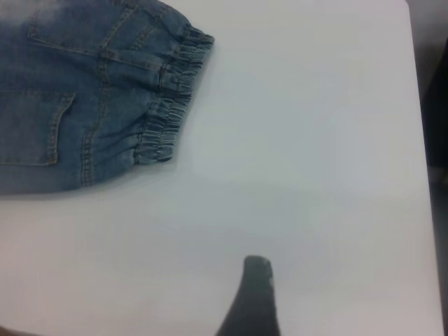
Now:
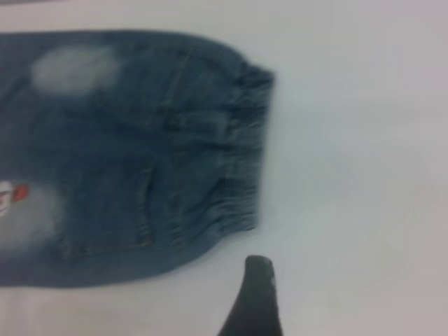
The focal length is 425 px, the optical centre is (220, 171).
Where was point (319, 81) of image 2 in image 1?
[254, 53]
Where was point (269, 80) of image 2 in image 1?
[209, 42]
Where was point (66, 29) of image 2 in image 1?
out of view
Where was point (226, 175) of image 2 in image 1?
[151, 112]
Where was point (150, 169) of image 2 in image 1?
[72, 96]
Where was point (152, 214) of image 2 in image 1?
[65, 135]
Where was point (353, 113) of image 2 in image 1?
[280, 82]
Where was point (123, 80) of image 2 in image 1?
[62, 18]
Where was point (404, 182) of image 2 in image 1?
[318, 143]
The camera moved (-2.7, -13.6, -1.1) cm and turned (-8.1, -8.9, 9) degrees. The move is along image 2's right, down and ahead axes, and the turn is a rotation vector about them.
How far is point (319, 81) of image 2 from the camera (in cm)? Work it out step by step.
In image 1: (254, 53)
Lens distortion: small
With the camera's turn undone = (254, 53) rotated by (8.1, 8.9, -9) degrees = (300, -28)
Shift in y = -28 - 81 = -109 px
Pixels from centre = -28 - 171 = -199 px
Depth = (focal length * move down - pixels from centre * move ahead) / shift = (425 * (-13.6) - (-199) * (-1.1)) / (-109) = (-5780 - 218.9) / (-109) = -5998.9 / (-109) = 55.0 cm
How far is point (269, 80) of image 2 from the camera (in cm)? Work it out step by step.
In image 1: (209, 42)
Lens distortion: small
With the camera's turn undone = (209, 42) rotated by (8.1, 8.9, -9) degrees = (250, -29)
Shift in y = -29 - 80 = -109 px
Pixels from centre = -29 - 171 = -200 px
Depth = (focal length * move down - pixels from centre * move ahead) / shift = (425 * (-13.6) - (-200) * (-1.1)) / (-109) = (-5780 - 220) / (-109) = -6000 / (-109) = 55.0 cm
